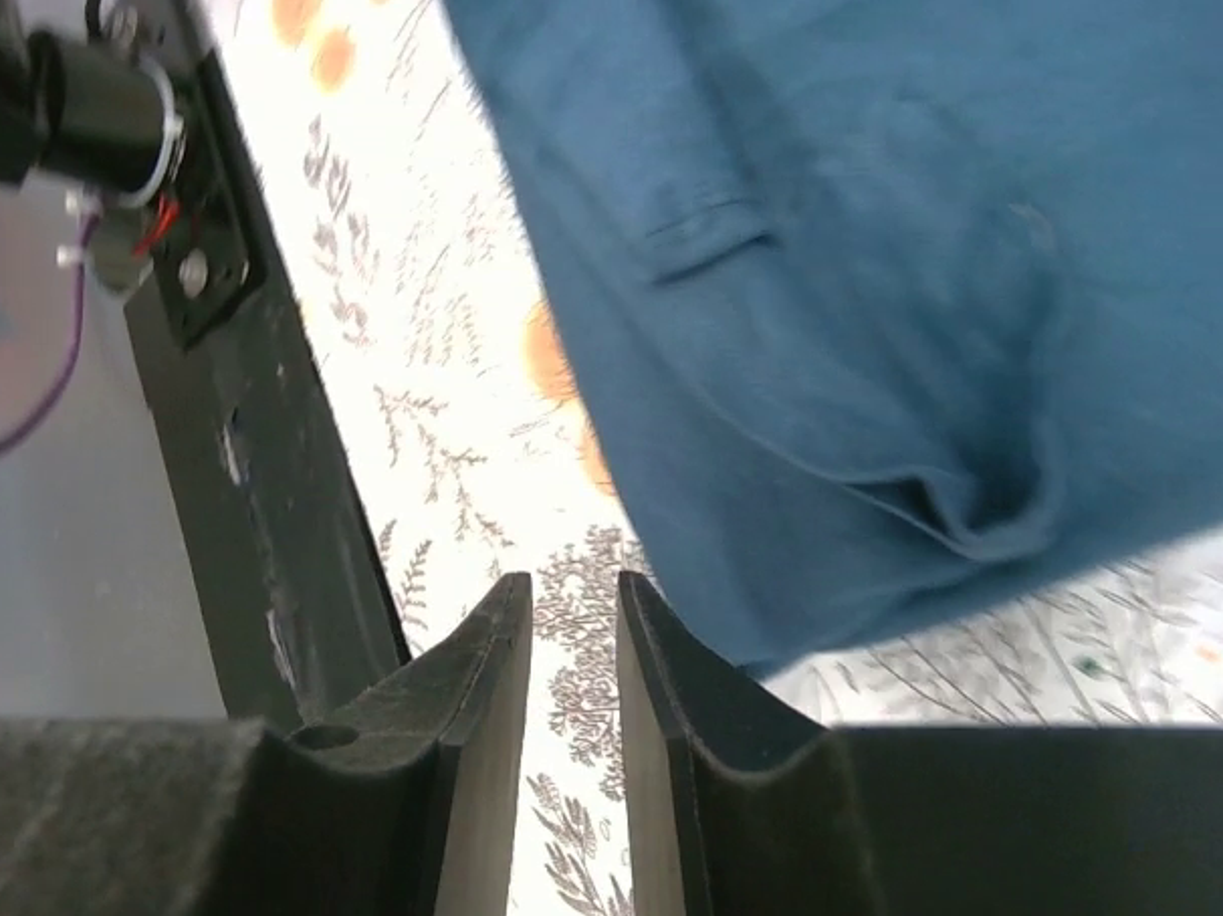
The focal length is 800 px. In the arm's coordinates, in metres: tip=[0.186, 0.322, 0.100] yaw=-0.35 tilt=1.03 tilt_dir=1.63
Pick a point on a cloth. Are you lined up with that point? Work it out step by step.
Cloth: at (876, 253)
Spot straight below the gripper: (719, 571)
Gap right in the image ≈ 0.038 m
Gap up in the image ≈ 0.081 m
Image right, in the arm's axes = (cos(yaw), sin(yaw)) = (cos(-0.35), sin(-0.35)) = (0.939, -0.343)
Image up, in the arm's axes = (-sin(yaw), cos(yaw)) = (0.343, 0.939)
Move = gap right × image right + gap up × image up = 0.038 × (0.939, -0.343) + 0.081 × (0.343, 0.939) = (0.063, 0.063) m
Target = tip + move = (0.186, 0.322) + (0.063, 0.063) = (0.249, 0.385) m
Distance to move = √(0.063² + 0.063²) = 0.089 m
Lined up (within 0.02 m)? 0.089 ≥ 0.02, so no
